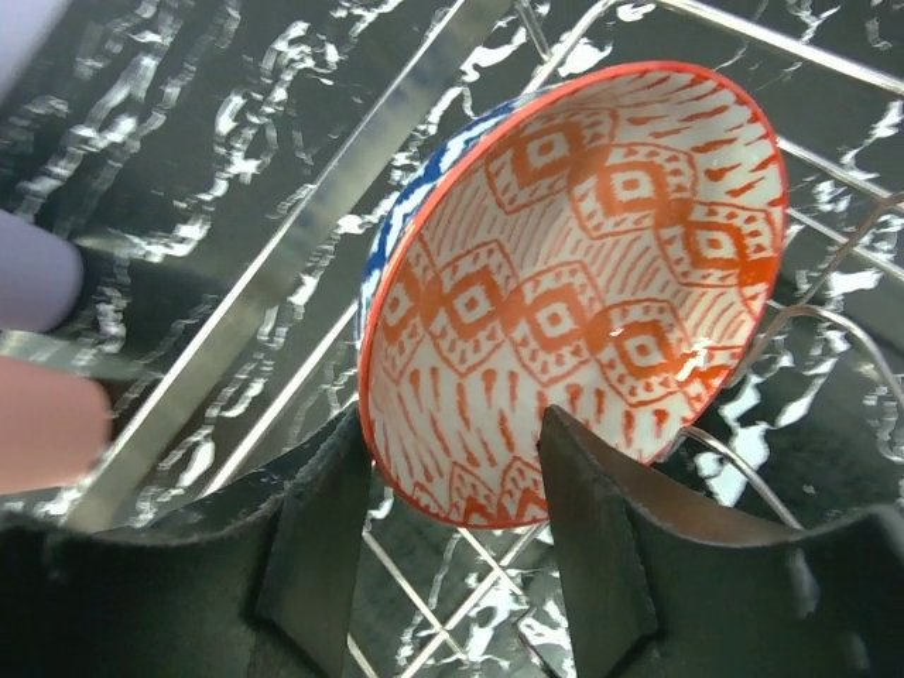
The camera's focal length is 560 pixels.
Question: How far in front of the end effector tip, along its axis, is the small bowl at (579, 283)? No need to be exact.
Answer: about 41 millimetres

Question: Would the tool's pointing direction hit within 20 millimetres of the small bowl at (579, 283)? True or false?
Answer: false

